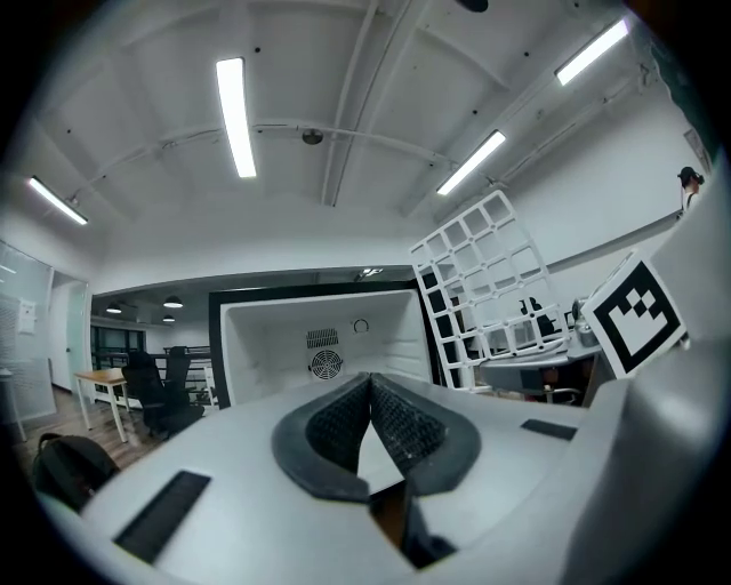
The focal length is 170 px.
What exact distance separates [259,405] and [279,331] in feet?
1.350

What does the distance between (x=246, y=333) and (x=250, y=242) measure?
268.9 cm

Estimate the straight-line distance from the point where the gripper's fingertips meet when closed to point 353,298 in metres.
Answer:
0.217

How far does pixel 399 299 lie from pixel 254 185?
3.179m

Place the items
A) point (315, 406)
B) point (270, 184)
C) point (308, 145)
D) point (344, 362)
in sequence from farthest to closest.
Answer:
1. point (270, 184)
2. point (308, 145)
3. point (344, 362)
4. point (315, 406)

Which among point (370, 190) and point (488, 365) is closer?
point (488, 365)

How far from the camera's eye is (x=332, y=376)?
17.28 inches

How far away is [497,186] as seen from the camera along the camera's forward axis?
7.765ft

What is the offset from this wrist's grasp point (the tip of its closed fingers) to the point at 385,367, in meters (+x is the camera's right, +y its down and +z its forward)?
(0.048, 0.173, 0.378)

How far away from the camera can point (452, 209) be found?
3.225 meters

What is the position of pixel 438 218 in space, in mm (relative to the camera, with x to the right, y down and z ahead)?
(1666, -1708, 3673)

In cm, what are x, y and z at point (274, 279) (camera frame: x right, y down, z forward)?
(-180.4, -24.5, 313.7)

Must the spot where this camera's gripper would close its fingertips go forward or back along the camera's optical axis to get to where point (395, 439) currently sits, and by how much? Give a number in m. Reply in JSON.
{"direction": "back", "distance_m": 0.033}

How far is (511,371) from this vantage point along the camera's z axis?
4.76 inches

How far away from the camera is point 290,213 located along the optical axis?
8.567ft

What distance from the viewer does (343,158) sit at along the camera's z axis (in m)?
2.033

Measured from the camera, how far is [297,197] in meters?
2.682

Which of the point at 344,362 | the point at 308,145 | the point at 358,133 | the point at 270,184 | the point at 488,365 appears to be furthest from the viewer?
the point at 270,184

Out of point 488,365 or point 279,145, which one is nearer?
point 488,365

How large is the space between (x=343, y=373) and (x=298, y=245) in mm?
2569

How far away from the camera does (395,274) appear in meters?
4.226

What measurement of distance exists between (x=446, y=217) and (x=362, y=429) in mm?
4227

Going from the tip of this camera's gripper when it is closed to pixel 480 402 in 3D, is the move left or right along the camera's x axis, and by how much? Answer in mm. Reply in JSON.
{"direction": "right", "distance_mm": 43}

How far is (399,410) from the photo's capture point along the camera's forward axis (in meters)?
0.076

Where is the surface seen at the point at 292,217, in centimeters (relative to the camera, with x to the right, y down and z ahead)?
(-123.0, -124.1, 261.6)

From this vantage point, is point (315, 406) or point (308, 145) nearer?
point (315, 406)

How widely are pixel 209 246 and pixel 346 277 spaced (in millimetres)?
2762
